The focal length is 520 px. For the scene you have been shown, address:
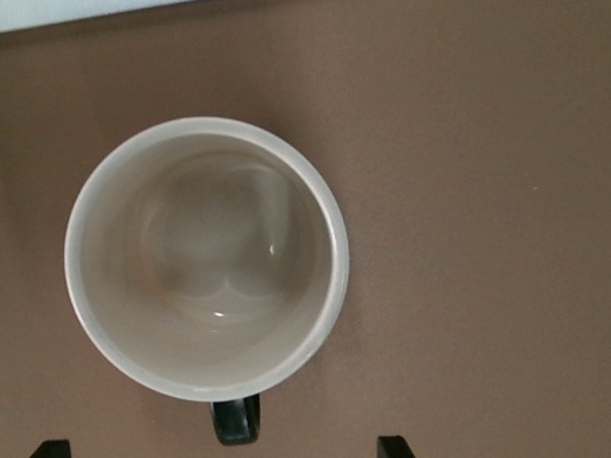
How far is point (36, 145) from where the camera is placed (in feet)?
0.798

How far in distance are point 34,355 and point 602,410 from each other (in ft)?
0.958

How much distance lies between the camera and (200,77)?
247mm

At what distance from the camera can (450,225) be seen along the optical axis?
0.855 ft

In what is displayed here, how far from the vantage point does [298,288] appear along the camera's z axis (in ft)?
0.845

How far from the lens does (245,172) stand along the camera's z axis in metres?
0.252

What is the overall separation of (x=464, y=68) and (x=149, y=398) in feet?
0.735

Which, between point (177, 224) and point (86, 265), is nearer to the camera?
point (86, 265)

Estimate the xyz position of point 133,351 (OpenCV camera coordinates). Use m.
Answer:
(-0.061, 0.044, 0.179)

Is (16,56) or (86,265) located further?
(16,56)

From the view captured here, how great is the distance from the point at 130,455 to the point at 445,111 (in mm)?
234

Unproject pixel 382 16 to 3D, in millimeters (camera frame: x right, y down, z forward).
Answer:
(36, -99, 252)

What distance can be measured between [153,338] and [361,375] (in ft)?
0.368

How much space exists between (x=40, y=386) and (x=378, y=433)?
0.576ft

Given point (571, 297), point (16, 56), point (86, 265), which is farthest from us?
point (571, 297)

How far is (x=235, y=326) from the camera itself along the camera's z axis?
24.3 cm

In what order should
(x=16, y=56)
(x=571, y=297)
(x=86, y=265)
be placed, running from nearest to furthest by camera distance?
1. (x=86, y=265)
2. (x=16, y=56)
3. (x=571, y=297)

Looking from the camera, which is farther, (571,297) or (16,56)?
(571,297)

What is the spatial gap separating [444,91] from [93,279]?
18.1 cm

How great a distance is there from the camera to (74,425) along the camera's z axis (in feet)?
0.831

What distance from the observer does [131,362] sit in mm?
172

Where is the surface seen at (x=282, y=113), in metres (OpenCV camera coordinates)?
(-0.012, -0.055, 0.251)

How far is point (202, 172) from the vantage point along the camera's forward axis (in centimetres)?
25.0
